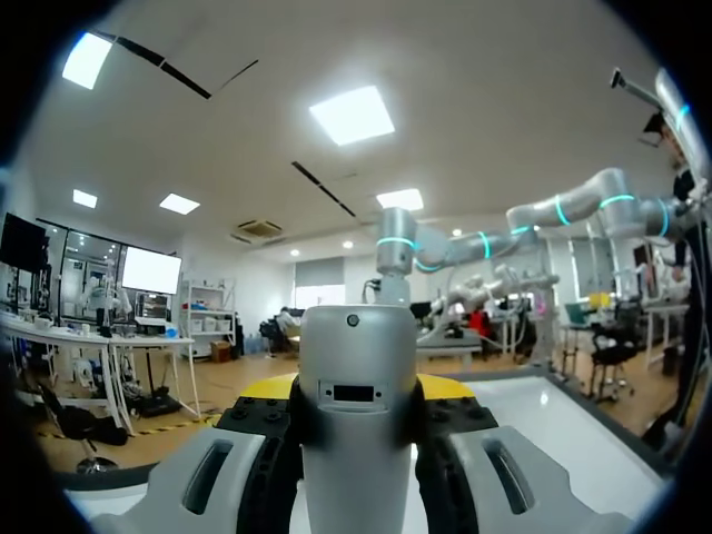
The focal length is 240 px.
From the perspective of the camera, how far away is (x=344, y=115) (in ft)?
5.49

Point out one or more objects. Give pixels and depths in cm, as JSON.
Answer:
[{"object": "probe", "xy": [358, 423], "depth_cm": 7.2}]

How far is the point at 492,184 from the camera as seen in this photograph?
2789 millimetres

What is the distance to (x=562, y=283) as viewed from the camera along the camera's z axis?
370.3 cm

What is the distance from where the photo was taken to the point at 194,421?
1357 millimetres

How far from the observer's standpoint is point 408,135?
2046 mm

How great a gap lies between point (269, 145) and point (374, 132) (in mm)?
1081

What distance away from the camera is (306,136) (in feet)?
6.60

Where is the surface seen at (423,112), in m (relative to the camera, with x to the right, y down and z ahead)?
(0.563, -1.483, 1.727)

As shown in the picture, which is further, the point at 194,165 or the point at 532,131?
the point at 194,165

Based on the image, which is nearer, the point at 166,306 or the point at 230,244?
the point at 166,306

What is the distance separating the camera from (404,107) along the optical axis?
1675mm

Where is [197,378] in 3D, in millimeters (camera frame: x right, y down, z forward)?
(-2290, 1446, 2473)

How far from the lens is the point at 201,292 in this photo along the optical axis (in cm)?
404.6

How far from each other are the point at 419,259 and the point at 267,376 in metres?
3.40

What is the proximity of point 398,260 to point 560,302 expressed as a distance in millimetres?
5151

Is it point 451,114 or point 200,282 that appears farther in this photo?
point 200,282

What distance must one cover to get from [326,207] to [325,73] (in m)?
2.36
